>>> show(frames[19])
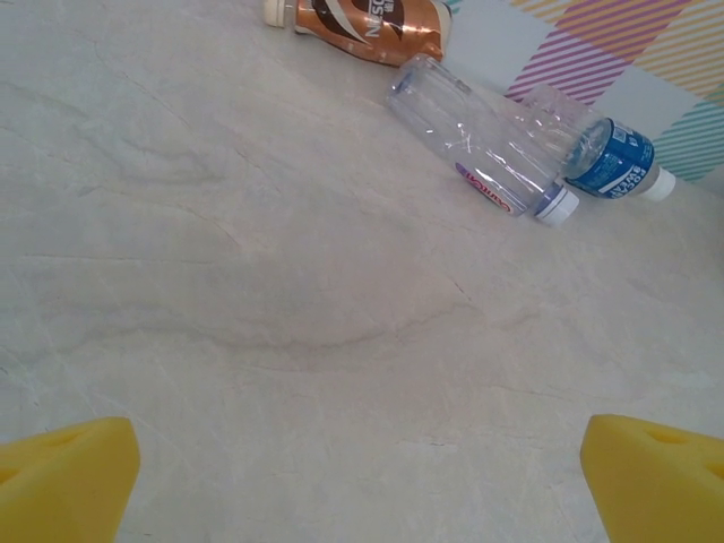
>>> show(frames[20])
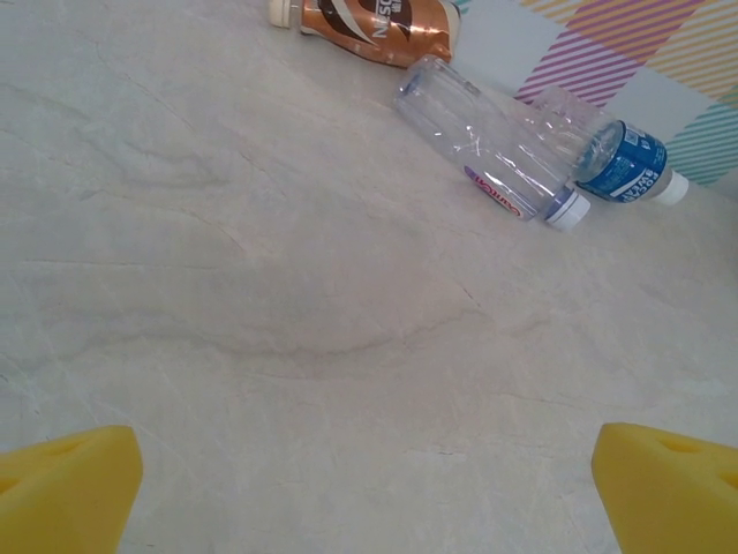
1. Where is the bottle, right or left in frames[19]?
Right
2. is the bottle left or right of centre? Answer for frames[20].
Right
